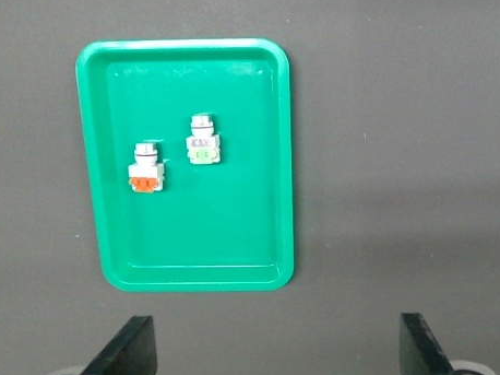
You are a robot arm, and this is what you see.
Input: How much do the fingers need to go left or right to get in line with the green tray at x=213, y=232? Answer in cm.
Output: 12.0 cm to the left
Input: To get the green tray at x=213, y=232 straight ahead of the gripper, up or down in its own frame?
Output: Down
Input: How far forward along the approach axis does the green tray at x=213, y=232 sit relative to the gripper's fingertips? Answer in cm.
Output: Approximately 42.8 cm
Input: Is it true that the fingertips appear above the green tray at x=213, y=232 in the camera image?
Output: No
